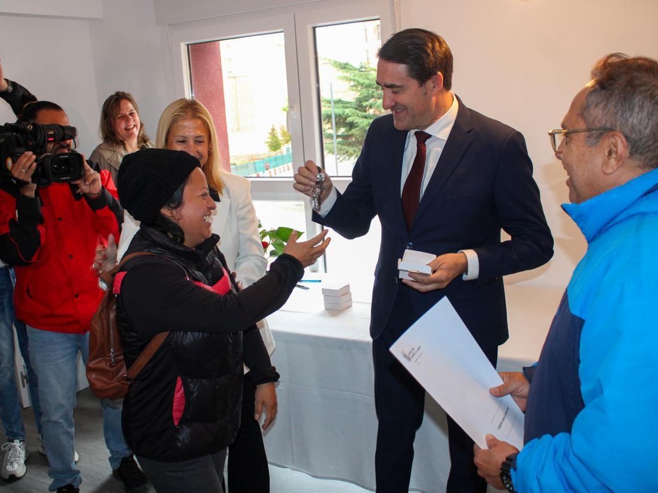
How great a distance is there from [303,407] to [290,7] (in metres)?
2.25

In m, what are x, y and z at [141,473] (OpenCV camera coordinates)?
(-0.86, 1.05, 2.79)

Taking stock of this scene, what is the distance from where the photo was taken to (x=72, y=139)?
2431 millimetres

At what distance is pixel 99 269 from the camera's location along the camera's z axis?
1.95 metres

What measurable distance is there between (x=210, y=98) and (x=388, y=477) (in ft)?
9.21

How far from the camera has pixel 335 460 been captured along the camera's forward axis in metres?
2.73

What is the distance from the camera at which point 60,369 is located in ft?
8.31

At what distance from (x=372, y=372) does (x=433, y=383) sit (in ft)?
4.45

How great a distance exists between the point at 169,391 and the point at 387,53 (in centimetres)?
121

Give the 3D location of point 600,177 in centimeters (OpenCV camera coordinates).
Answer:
(46, -12, 103)

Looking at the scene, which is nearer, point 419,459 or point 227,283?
point 227,283

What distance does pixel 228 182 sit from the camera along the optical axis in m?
2.33

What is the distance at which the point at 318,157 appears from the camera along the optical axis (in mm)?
3654

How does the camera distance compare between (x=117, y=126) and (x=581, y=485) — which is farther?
(x=117, y=126)

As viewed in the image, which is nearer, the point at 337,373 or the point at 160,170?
the point at 160,170

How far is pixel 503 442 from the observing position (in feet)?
3.95

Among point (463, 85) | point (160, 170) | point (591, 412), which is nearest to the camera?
point (591, 412)

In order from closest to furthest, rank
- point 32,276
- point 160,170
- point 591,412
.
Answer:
point 591,412 < point 160,170 < point 32,276

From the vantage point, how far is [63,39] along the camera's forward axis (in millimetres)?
3951

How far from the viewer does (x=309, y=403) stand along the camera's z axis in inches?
108

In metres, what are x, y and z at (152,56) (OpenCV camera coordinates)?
(-1.17, -1.26, 4.03)

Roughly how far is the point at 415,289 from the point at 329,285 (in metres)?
1.13

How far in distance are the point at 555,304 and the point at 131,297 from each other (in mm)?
2046
